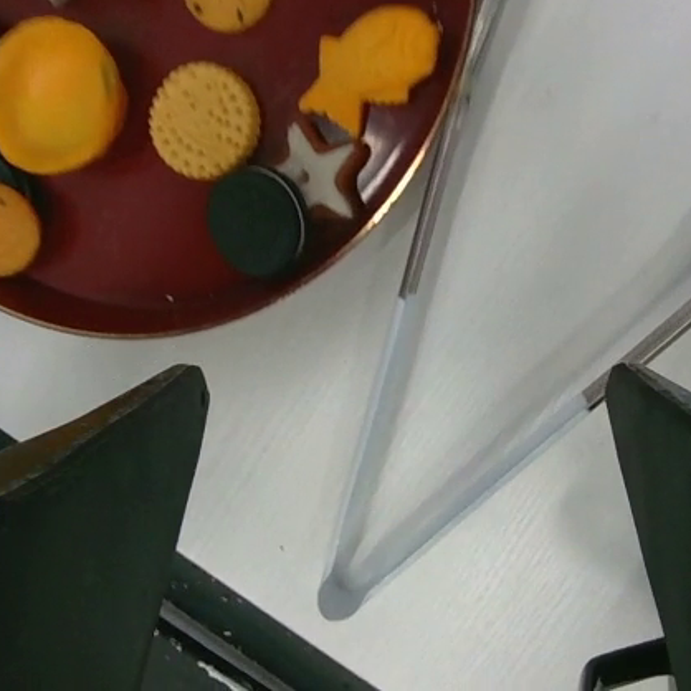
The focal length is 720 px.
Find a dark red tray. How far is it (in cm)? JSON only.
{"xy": [129, 276], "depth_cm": 32.4}
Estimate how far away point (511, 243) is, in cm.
29.9
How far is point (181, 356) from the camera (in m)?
0.329
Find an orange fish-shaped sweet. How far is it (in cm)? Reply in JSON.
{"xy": [372, 61], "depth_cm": 28.1}
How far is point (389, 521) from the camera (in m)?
0.322
